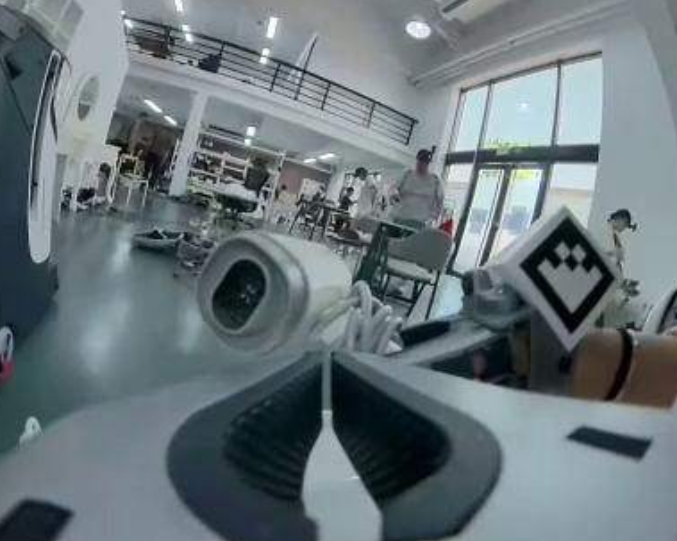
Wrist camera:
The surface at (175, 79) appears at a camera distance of three hundred eighty-two centimetres.
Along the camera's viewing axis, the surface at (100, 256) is one hundred forty-six centimetres out.
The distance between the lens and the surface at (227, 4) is four hundred nine centimetres.
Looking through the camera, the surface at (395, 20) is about four hundred fifty-one centimetres away.
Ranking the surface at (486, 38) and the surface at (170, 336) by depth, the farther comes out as the surface at (486, 38).
